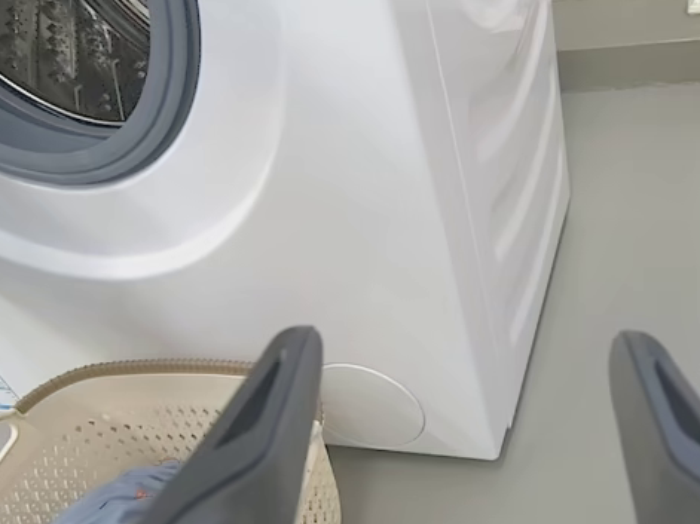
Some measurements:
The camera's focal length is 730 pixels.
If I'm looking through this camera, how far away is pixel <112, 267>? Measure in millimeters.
About 608 mm.
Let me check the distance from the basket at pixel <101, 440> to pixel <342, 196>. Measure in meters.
About 0.358 m.
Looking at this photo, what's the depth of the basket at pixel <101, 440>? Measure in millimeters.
About 674 mm.
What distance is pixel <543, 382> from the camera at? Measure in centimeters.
About 66.1 cm.
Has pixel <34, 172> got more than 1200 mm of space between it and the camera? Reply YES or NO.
NO.
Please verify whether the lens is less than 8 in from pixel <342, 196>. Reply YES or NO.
NO.
